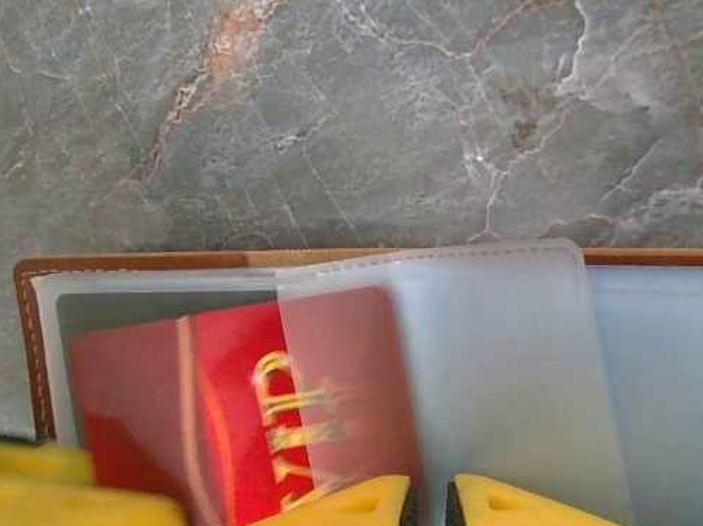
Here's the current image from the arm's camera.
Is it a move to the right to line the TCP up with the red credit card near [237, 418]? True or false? false
